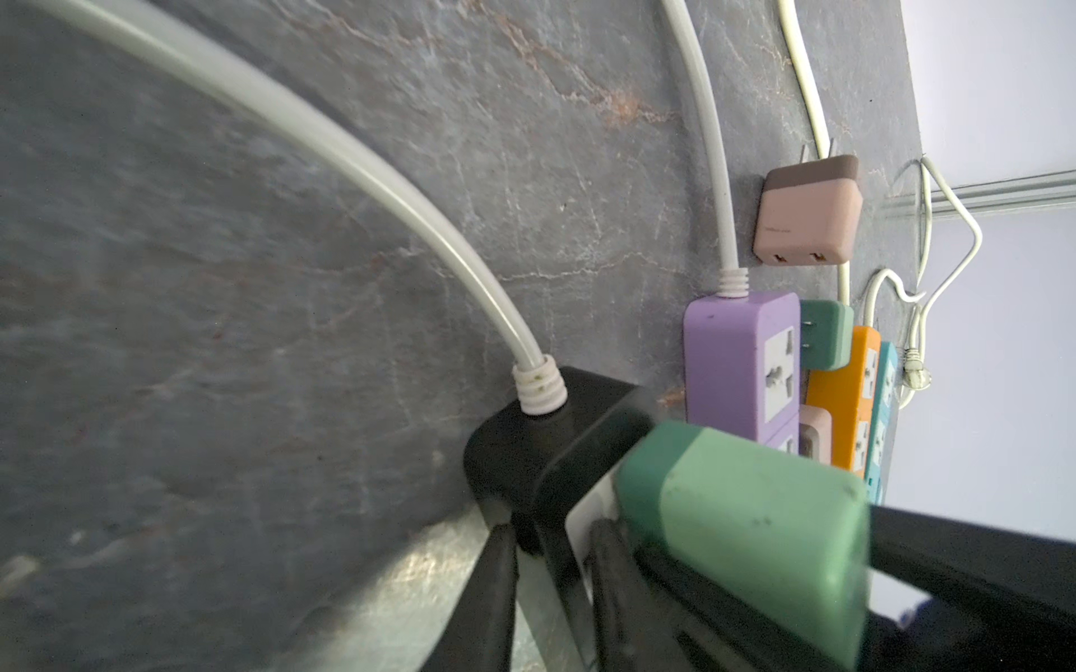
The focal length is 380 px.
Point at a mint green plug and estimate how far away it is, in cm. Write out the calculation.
Location: (760, 516)
Endpoints: (724, 587), (806, 459)
Size in the image = √((806 − 724)² + (587 − 459)²) = 152 px
Actual size ≈ 3.0 cm
Depth = focal length × actual size ÷ size in the image = 380 × 3.0 ÷ 152 = 7.5 cm
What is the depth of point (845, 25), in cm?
28.4
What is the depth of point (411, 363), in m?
0.095
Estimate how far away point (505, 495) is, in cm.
8.8
